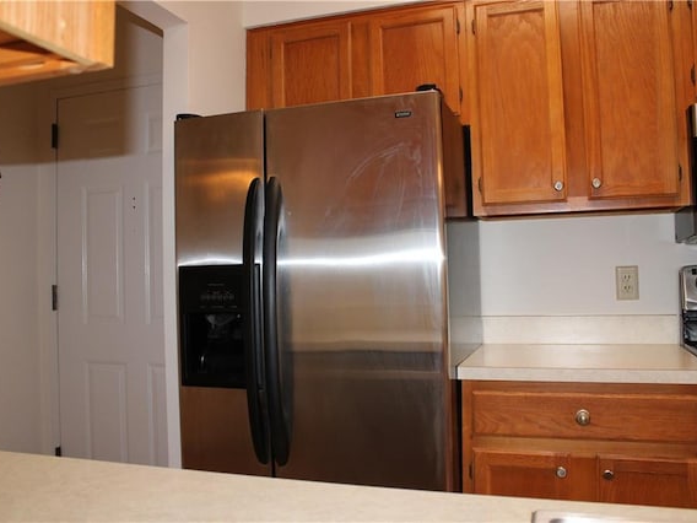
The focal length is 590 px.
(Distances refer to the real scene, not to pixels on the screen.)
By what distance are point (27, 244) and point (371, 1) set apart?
2.01 metres

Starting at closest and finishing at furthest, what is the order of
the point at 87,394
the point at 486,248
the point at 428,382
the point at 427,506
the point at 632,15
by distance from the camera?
the point at 427,506 → the point at 428,382 → the point at 632,15 → the point at 486,248 → the point at 87,394

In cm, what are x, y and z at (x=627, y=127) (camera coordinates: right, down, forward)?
(96, -46, 203)

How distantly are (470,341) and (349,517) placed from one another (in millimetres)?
1386

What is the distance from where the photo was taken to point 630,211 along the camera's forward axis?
2171 millimetres

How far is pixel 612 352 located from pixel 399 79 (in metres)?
1.26

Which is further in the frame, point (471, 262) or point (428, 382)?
point (471, 262)

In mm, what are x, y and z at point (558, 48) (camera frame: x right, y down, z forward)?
(738, -747, 2069)

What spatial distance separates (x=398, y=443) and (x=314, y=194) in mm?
760

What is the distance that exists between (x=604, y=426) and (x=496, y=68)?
1.27m

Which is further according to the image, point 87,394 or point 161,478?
point 87,394

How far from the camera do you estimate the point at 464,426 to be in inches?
70.4

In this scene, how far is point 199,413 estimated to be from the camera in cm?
185

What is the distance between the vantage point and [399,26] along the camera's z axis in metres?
2.25

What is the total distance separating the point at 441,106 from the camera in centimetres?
169

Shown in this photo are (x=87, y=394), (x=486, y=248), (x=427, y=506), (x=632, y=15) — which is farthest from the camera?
(x=87, y=394)

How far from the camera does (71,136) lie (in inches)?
116

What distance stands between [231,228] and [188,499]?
1.10 metres

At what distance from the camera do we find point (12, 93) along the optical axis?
282cm

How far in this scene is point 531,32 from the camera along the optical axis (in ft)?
6.88

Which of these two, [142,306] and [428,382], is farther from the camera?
[142,306]

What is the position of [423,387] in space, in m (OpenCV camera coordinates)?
(0.21, 0.36, 1.66)

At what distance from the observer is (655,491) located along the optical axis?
1.67 m
